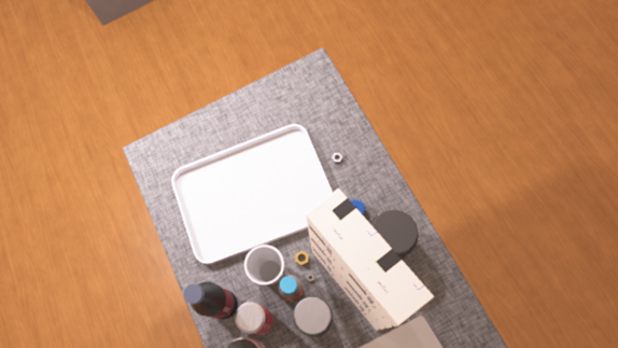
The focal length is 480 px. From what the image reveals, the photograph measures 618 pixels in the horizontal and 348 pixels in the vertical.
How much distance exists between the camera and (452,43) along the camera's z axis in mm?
2045

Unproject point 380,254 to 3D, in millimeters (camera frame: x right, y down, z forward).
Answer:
(96, 111, 656)

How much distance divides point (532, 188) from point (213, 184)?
129.3cm

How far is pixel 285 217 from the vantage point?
0.994m

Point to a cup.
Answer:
[264,265]

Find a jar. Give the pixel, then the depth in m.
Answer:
[396, 231], 0.879 m

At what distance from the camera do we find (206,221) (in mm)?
998

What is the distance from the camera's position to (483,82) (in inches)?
77.99

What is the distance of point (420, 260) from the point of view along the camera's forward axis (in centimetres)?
95.9

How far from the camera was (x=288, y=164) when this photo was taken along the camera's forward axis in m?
1.033

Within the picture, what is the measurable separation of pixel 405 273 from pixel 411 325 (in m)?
0.308

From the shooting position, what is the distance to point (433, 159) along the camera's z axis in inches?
74.13

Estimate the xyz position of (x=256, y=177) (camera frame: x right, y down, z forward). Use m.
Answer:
(-0.114, 0.008, 1.026)

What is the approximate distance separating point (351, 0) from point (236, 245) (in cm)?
149.5

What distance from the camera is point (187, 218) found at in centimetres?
100.2
